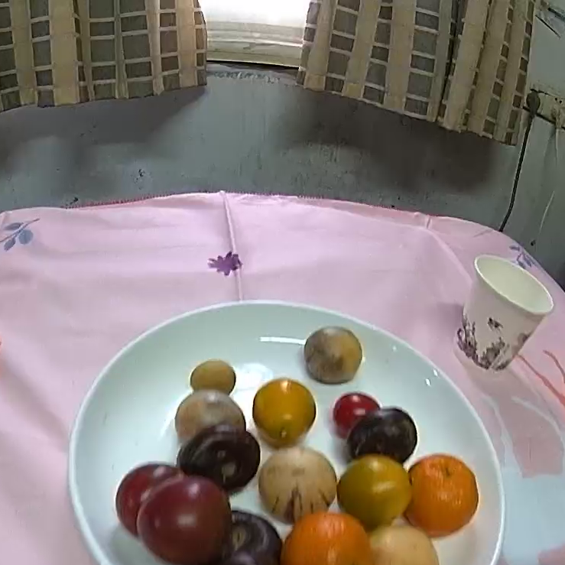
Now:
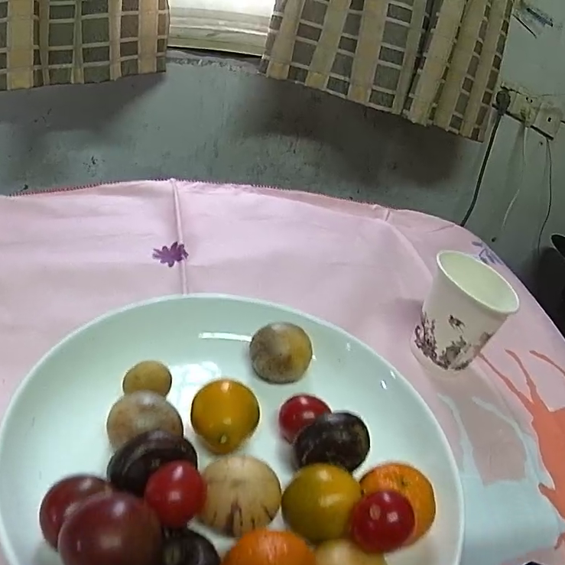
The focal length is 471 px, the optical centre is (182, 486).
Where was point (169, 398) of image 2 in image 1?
[232, 396]
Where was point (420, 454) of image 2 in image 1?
[463, 447]
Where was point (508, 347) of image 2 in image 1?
[546, 347]
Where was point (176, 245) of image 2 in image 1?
[231, 255]
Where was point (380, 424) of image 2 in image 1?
[426, 419]
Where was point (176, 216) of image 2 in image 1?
[228, 227]
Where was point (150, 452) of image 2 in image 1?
[217, 443]
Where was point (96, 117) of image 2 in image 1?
[141, 130]
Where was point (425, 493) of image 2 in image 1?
[468, 483]
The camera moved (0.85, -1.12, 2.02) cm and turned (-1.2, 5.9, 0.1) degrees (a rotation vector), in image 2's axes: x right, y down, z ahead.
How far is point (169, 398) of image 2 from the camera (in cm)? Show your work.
In image 1: (232, 396)
Lens distortion: small
With the camera's turn undone = (232, 396) rotated by (1.2, -5.9, -0.1) degrees = (183, 386)
Parallax in x = 183 - 169 = 14 px
Pixels from centre = 183 - 182 = 1 px
Depth = (focal length * move right - pixels from centre * move ahead) / parallax = (471 * 0.85 - 1 * 2.02) / 14 = (400.35 - 2.02) / 14 = 398.33 / 14 = 28.5 cm
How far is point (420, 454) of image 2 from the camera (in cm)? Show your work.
In image 1: (463, 447)
Lens distortion: too large to triangulate
Estimated depth: about 26.3 cm
